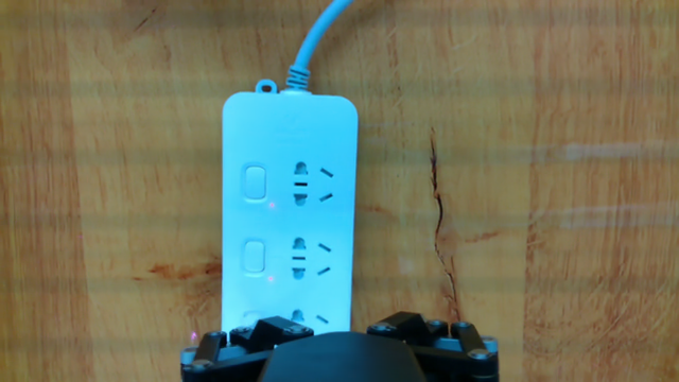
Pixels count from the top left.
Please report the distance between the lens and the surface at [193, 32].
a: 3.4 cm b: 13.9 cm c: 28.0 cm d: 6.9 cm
c
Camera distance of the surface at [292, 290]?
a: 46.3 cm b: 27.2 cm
b
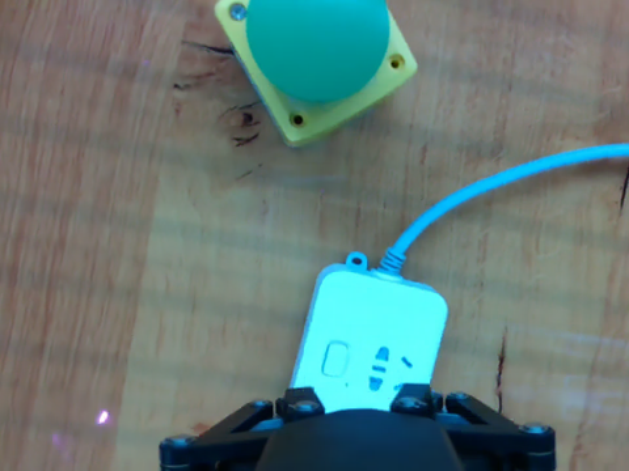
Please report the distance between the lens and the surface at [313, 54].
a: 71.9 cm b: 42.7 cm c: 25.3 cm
c
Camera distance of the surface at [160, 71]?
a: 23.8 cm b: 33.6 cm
b
